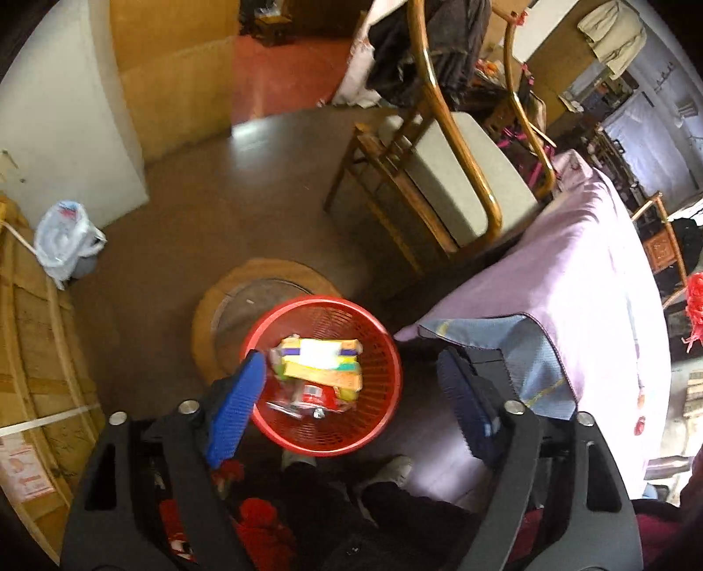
Which one is less deep in the scene, the surface at (352, 312) or the surface at (501, 106)? Reply in plain English.
=> Between the surface at (352, 312) and the surface at (501, 106), the one that comes first in depth is the surface at (352, 312).
What's the length of the vector from the surface at (461, 380) to the surface at (501, 106)? Give it in millimeters. Reply in plain English.
=> The 3D distance between the surface at (461, 380) and the surface at (501, 106) comes to 1072 mm.
If you measured from the camera, would the surface at (548, 94) or the surface at (461, 380) be closer? Reply in plain English.
=> Looking at the surface at (548, 94) and the surface at (461, 380), the camera sits closer to the surface at (461, 380).
Distance, the surface at (548, 94) to the surface at (186, 136)? Give it in millimeters. Reply in plain English.
=> The surface at (548, 94) and the surface at (186, 136) sit about 2604 mm from each other.
In this image, which is closer: the surface at (186, 136) or the surface at (473, 311)? Reply in plain English.
=> When the surface at (186, 136) and the surface at (473, 311) are compared by distance to the camera, the closer is the surface at (473, 311).
Say the depth of the surface at (379, 241). Give it in millimeters. Reply in plain English.
=> The surface at (379, 241) appears at a camera distance of 1093 mm.
What's the distance between the surface at (473, 311) and the surface at (352, 312)? Give it in millimeters. Reply in plain English.
=> As the crow flies, the surface at (473, 311) to the surface at (352, 312) is 156 mm.
